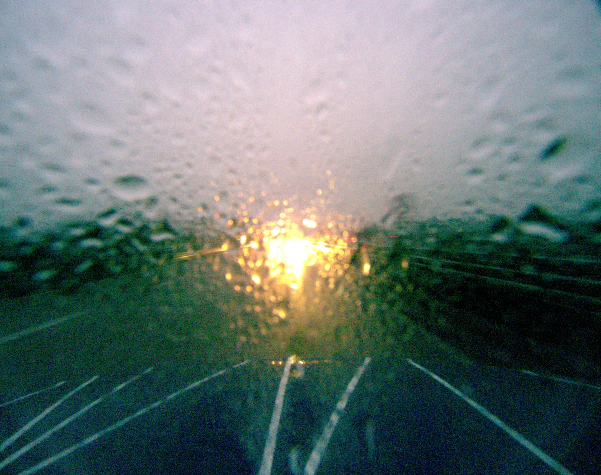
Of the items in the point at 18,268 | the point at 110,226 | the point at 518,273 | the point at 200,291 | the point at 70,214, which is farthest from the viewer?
the point at 110,226

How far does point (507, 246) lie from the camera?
61.3 ft

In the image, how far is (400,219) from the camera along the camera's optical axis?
801 cm

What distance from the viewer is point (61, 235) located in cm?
1720

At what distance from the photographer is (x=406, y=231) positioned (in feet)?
26.4

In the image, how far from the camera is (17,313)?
557cm

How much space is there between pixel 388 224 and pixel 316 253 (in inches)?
603

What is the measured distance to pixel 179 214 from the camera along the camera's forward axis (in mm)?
31993

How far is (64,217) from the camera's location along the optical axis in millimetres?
18277

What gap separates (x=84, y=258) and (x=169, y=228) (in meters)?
13.5

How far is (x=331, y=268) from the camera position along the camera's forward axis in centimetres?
1220

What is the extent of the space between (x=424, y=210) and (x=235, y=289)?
266 inches

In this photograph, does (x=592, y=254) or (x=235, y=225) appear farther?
(x=235, y=225)

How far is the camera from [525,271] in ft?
14.8

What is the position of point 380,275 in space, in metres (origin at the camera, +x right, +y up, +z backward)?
(2.85, -1.37, -8.49)

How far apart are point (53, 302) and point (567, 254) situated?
2507 centimetres

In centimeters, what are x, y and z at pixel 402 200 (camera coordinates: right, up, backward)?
(342, 125, -797)

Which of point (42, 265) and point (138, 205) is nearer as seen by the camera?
point (42, 265)

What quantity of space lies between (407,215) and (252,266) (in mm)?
9712

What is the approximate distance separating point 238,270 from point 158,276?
3.91 metres

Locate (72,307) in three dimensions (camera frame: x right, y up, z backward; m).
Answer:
(-6.37, -1.94, -6.16)

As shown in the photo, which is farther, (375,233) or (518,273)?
(375,233)

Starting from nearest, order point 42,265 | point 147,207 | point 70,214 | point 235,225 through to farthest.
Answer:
point 42,265 → point 70,214 → point 147,207 → point 235,225
